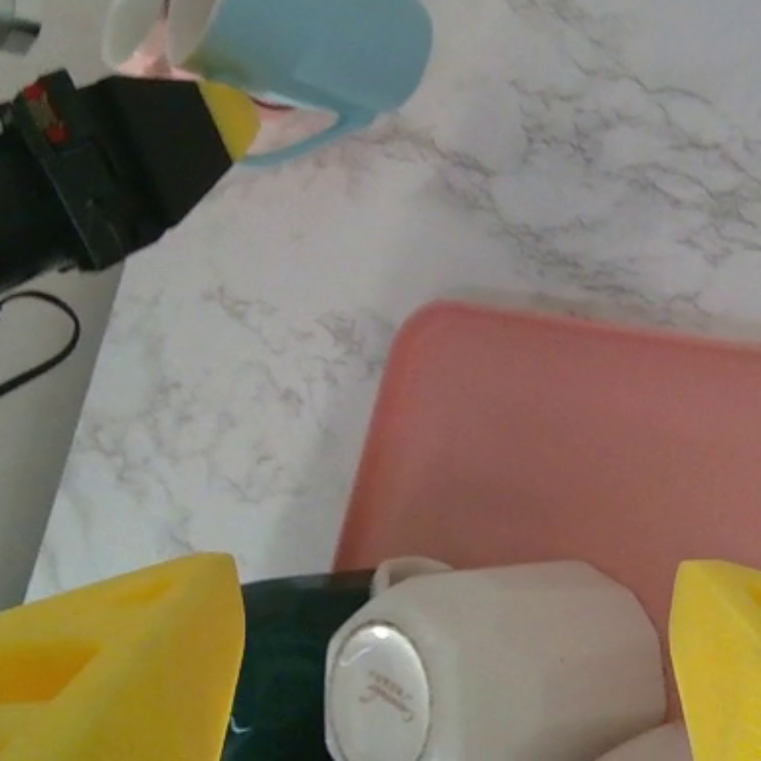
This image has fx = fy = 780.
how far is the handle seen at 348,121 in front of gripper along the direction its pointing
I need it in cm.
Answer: 30.5 cm
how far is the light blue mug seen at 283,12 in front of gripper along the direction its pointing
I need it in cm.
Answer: 26.2 cm
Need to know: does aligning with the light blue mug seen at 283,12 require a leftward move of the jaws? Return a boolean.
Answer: true
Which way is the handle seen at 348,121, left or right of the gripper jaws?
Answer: left
